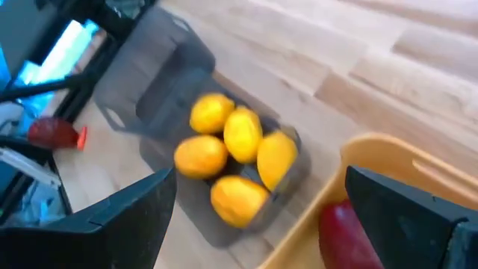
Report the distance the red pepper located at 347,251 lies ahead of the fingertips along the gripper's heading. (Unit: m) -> About 0.055 m
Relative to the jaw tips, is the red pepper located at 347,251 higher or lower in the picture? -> Lower
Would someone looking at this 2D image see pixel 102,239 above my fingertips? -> No
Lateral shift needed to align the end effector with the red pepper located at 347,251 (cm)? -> 7.4 cm right
